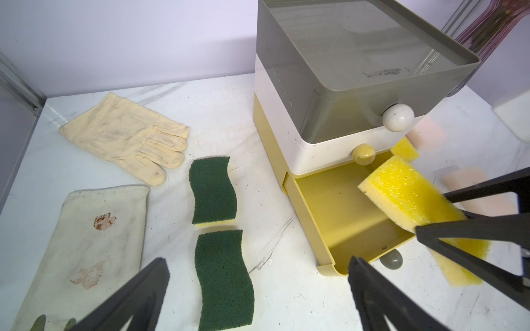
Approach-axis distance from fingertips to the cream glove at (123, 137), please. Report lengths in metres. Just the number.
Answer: 0.295
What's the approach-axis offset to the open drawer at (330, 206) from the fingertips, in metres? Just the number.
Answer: 0.203
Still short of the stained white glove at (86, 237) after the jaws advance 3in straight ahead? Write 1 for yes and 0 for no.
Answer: 1
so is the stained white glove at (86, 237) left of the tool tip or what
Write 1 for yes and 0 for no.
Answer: 1
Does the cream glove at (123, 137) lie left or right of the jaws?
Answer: left
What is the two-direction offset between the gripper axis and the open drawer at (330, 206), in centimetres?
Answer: right 12.6, down 12.8
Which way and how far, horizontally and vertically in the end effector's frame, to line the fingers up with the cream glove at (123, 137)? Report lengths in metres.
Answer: left 0.276, down 0.039
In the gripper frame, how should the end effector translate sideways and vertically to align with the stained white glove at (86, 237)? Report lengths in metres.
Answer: left 0.264, down 0.135
